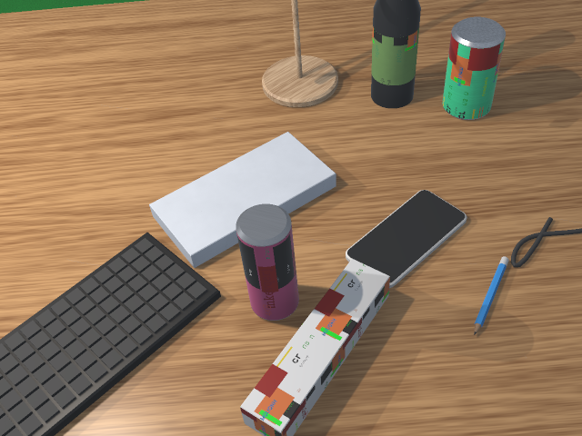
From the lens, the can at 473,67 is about 33.3 in away.
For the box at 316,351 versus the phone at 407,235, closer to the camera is the box.
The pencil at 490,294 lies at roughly 28.2 in from the camera.
